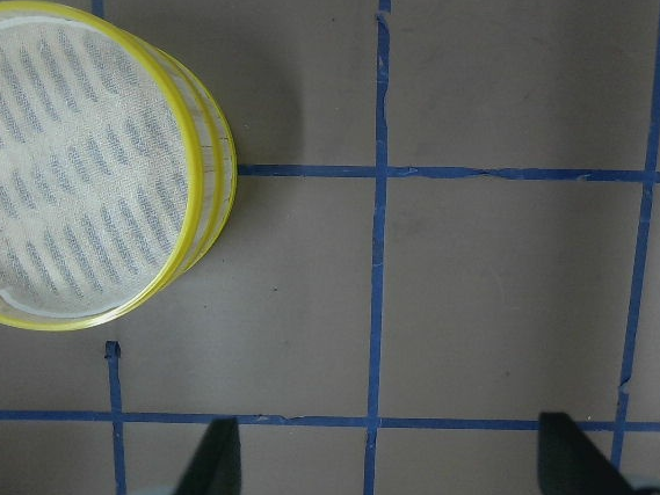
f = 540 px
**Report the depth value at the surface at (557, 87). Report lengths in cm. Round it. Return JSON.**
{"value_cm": 45}

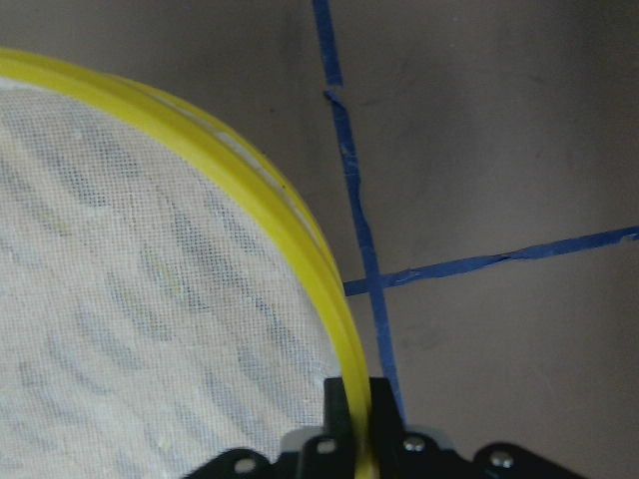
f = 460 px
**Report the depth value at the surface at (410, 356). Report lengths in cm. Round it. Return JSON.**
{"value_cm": 33}

